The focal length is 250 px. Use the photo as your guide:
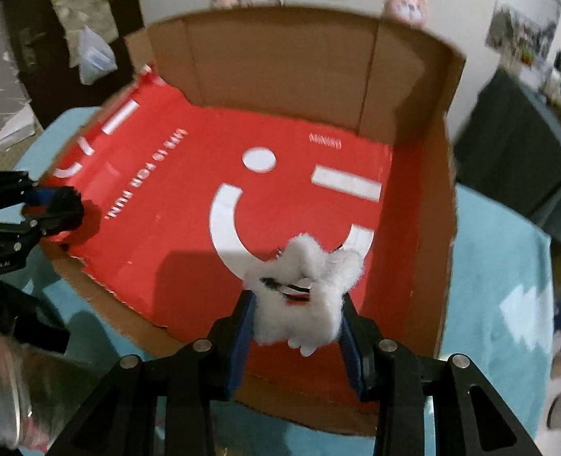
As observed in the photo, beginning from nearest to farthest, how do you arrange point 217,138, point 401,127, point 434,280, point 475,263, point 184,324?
point 434,280 → point 184,324 → point 475,263 → point 401,127 → point 217,138

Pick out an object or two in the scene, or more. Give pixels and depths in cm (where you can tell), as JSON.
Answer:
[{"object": "black puff", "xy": [58, 208]}, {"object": "fluffy white star-shaped clip", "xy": [303, 292], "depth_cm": 11.6}, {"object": "metal-lidded jar", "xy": [3, 389]}]

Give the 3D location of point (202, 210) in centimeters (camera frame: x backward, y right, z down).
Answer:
(-20.7, -6.7, -1.5)

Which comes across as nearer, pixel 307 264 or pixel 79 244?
pixel 307 264

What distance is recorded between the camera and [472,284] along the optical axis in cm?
16.6

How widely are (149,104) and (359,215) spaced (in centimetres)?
29.0

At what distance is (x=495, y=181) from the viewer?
0.584 metres

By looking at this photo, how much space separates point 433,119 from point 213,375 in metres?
0.252

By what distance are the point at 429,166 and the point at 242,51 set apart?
0.218 metres

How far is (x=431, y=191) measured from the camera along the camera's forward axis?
0.155 metres

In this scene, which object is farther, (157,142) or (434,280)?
(157,142)

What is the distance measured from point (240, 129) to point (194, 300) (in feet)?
0.631

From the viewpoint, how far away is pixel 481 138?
2.285 feet

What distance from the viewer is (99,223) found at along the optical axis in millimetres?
207

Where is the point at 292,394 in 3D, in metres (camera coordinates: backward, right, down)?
(-0.123, 0.006, 0.098)

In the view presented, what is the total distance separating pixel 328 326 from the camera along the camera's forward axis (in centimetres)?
9.2

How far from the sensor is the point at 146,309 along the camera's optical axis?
0.158 meters

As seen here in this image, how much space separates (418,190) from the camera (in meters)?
0.183
